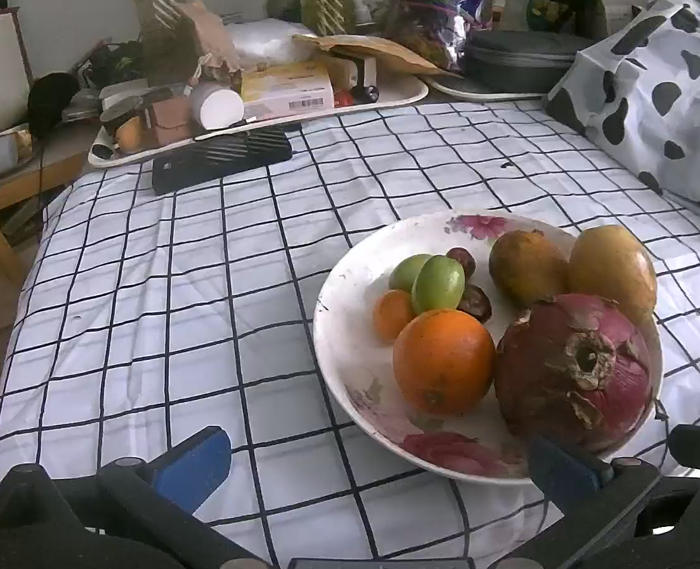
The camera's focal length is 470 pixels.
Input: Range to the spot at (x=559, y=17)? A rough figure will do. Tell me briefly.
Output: Close to 620 mm.
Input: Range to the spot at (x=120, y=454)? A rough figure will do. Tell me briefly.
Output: Close to 230 mm.
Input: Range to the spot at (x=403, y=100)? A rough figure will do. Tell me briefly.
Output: Close to 527 mm.
